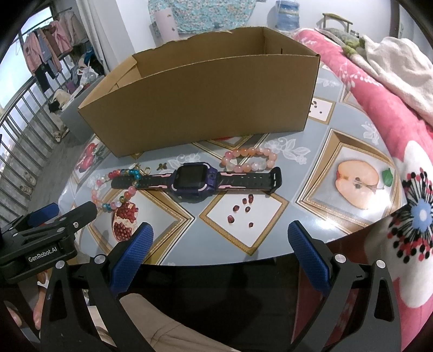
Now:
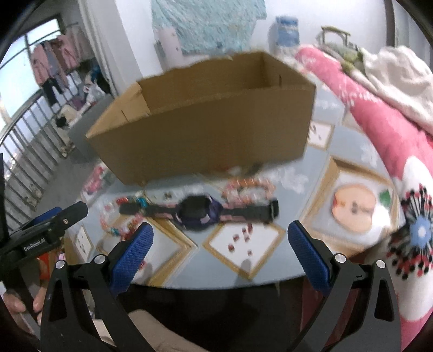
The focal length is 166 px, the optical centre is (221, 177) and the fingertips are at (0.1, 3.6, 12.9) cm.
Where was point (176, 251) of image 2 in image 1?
[171, 225]
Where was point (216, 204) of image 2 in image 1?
[214, 172]
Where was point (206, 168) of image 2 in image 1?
[203, 138]
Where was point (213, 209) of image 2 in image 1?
[211, 178]
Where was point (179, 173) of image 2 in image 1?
[175, 142]
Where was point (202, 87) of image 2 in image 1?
[200, 59]
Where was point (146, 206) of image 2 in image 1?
[140, 178]
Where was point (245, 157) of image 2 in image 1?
[245, 127]
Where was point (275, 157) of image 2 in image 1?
[276, 127]
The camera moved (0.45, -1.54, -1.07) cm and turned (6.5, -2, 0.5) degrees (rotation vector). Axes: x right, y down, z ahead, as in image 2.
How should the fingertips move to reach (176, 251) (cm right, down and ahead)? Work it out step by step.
Same point in image 1: (171, 225)
Lens distortion: too large to triangulate
Estimated depth ≈ 16.8 cm
Right of the camera ≈ -5.0 cm
Down from the camera ≈ 8.3 cm
From the fingertips = (right, down, depth) − fingertips = (-5.0, 8.3, 16.8) − (0.1, 3.6, 12.9) = (-5.1, 4.7, 3.9) cm
Between the fingers? no
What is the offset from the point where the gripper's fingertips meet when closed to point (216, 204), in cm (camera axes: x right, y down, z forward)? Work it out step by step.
Same point in image 1: (214, 172)
Lens distortion: small
With the camera's turn undone = (214, 172) rotated by (-6.5, 2, -0.5) degrees = (220, 191)
Disparity in y = 191 − 204 = -13 px
Pixels from centre = 191 − 177 = 14 px
Depth = (focal length × move down − pixels from centre × move ahead) / disparity = (166 × (-1.54) − 14 × (-1.07)) / (-13) = (-255.64 − (-14.98)) / (-13) = -240.66 / (-13) = 18.5 cm
Right of the camera = (x − centre x) × depth / focal length = (216 − 221) × 18.5 / 166 = -0.6 cm
Down from the camera = (y − centre y) × depth / focal length = (204 − 177) × 18.5 / 166 = 3.0 cm
From the fingertips = (right, down, depth) − fingertips = (-0.6, 3.0, 18.5) − (0.1, 3.6, 12.9) = (-0.7, -0.6, 5.6) cm
Between the fingers? no
